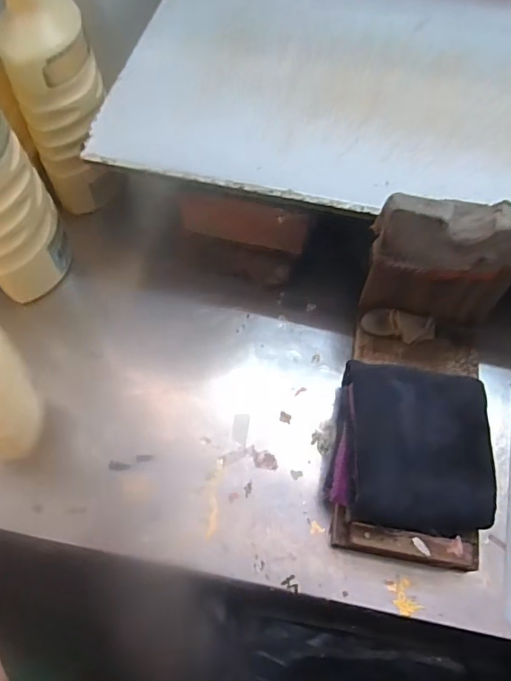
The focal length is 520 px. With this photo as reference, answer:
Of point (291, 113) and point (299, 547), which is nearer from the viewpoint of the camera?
point (299, 547)

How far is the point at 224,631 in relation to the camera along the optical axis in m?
0.404

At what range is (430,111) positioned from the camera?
0.493m

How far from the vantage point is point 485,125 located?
480 millimetres

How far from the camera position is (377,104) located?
502mm

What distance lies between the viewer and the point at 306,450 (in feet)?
1.507

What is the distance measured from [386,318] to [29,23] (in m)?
0.388

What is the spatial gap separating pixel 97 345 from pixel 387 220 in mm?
298

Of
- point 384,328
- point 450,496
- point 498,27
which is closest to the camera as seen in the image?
point 450,496

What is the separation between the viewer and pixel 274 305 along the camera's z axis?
535 mm

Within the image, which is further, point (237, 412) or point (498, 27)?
point (498, 27)

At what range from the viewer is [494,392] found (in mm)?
481

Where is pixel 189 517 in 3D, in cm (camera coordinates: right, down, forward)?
(-5.5, 14.8, 42.5)

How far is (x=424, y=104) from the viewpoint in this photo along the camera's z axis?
0.499 m

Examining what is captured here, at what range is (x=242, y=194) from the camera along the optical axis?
449 millimetres

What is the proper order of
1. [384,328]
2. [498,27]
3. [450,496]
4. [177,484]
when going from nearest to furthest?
[450,496], [177,484], [384,328], [498,27]

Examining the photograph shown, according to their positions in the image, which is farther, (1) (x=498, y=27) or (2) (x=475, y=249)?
(1) (x=498, y=27)

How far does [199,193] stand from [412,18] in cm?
30.0

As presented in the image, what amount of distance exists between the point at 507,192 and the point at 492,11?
0.247 meters

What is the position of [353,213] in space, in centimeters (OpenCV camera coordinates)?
(8.1, -10.3, 43.3)

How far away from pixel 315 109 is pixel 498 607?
459mm

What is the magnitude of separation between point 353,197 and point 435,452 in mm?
216

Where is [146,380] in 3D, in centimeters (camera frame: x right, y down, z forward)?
(-10.2, 3.9, 49.4)
